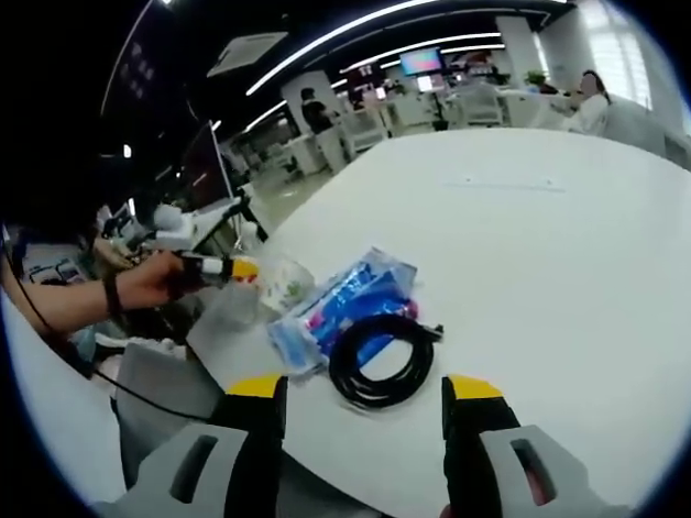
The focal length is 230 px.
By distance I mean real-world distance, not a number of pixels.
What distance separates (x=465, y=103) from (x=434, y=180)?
279.4 centimetres

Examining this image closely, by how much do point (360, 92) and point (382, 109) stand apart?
2.378 ft

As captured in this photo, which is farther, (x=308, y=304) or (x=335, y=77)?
(x=335, y=77)

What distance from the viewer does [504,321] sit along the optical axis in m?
0.212

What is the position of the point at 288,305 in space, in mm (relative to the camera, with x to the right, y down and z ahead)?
(-87, 70, 347)

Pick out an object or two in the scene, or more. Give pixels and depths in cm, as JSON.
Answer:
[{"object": "bottle", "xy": [232, 307], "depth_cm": 46.8}, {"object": "black coil", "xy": [381, 360], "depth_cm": 24.7}]

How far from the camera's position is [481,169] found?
0.490m

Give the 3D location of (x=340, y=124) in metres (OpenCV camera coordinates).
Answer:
(-0.097, -2.036, 3.121)

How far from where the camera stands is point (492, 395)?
0.232 ft

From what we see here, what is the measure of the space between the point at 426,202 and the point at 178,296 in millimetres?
506

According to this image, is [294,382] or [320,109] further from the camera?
[320,109]

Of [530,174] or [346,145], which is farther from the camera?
[346,145]

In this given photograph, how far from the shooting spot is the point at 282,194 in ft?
13.015

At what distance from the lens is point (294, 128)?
14.880 feet

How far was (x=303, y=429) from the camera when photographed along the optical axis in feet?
0.692

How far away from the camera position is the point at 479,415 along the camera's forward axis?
6.1 centimetres

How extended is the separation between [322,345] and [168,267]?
25.9 centimetres

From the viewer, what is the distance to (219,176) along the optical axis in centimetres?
53.9
